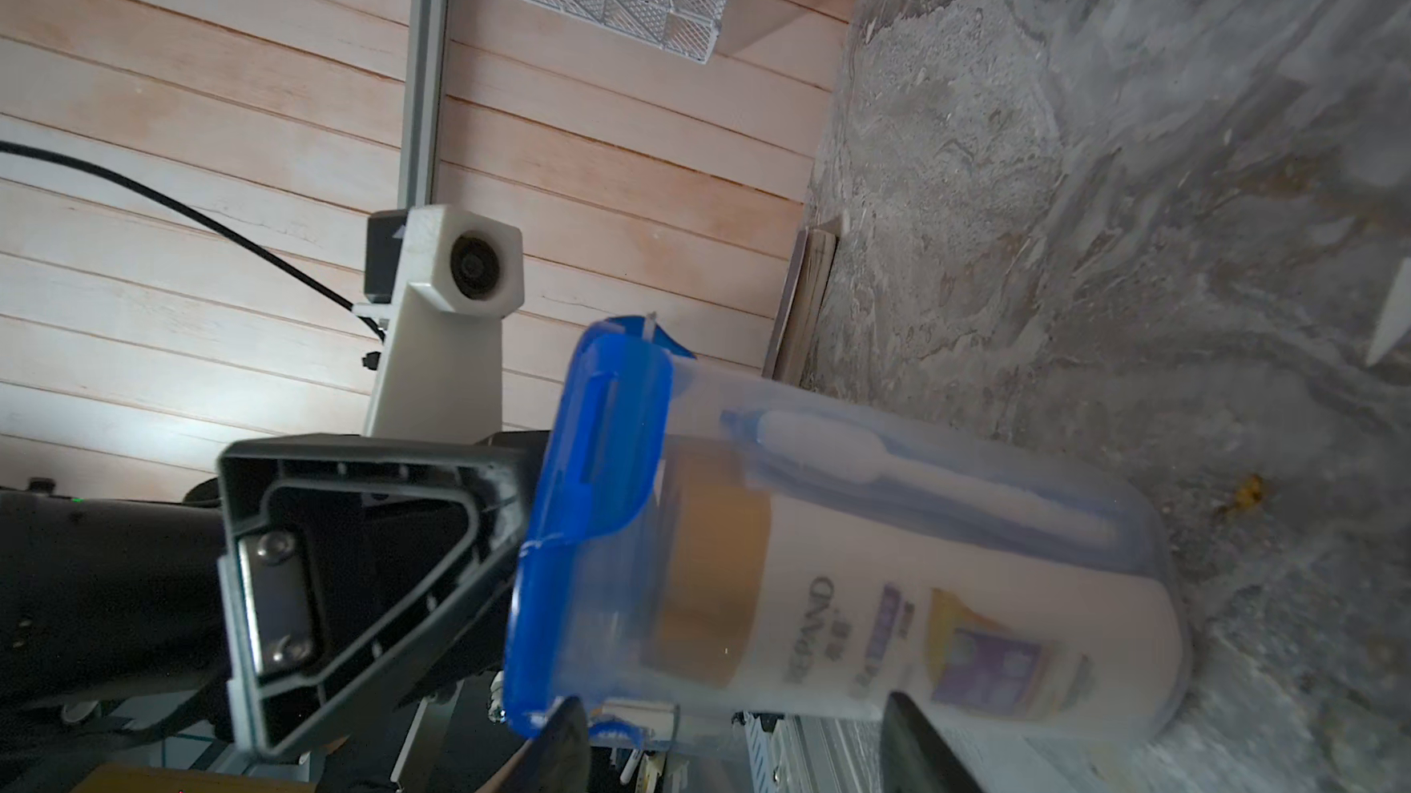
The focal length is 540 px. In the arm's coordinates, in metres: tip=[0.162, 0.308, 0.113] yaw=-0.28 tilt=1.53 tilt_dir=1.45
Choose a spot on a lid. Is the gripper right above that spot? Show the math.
Lid: pixel (590, 424)
Going straight down, the gripper lands at: (742, 726)
Gap right in the image: about 0.034 m (measured in the arm's xy plane; from this camera angle, the point appears left of the landing spot)
Gap up in the image: about 0.026 m
Image right, in the arm's axes = (cos(yaw), sin(yaw)) = (cos(-0.28), sin(-0.28)) = (0.961, -0.276)
Image up, in the arm's axes = (-sin(yaw), cos(yaw)) = (0.276, 0.961)
Move = gap right * image right + gap up * image up = 0.034 * (0.961, -0.276) + 0.026 * (0.276, 0.961) = (0.040, 0.016) m
New position = tip + move = (0.162, 0.308) + (0.040, 0.016) = (0.202, 0.324) m
Distance to move = sqrt(0.040^2 + 0.016^2) = 0.043 m
Lined up (within 0.02 m)? 0.043 >= 0.02, so no
